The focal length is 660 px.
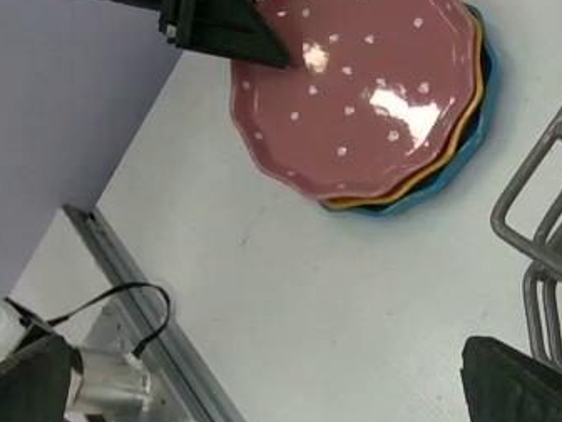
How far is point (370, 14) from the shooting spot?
0.527 m

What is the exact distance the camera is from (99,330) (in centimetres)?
73.0

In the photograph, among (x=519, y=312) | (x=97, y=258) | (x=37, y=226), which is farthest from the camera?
(x=37, y=226)

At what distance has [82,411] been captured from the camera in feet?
2.009

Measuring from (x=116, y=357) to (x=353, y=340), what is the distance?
0.861ft

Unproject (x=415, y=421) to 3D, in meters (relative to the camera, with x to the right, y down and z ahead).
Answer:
(0.097, 0.151, 0.465)

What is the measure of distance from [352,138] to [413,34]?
89 millimetres

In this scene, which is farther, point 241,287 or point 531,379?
point 241,287

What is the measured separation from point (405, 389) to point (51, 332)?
1.049 ft

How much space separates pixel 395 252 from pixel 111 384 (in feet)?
1.009

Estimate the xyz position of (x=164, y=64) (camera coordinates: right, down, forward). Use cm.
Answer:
(-14.7, -18.4, 84.1)

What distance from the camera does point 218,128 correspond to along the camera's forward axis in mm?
704

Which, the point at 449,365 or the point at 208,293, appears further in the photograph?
the point at 208,293

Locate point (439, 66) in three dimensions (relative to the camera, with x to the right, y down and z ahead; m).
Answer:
(0.115, -0.105, 0.487)

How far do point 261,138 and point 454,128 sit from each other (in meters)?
0.163

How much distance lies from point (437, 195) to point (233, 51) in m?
0.191

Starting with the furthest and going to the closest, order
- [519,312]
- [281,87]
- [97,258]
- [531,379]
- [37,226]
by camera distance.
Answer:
[37,226] → [97,258] → [281,87] → [519,312] → [531,379]

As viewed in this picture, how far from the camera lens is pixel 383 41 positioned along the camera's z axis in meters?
0.517

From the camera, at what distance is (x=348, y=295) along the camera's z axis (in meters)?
0.533

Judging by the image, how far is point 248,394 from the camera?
1.887ft

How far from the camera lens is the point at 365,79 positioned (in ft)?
1.708

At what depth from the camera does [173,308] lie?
67.5cm

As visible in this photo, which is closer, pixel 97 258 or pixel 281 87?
pixel 281 87
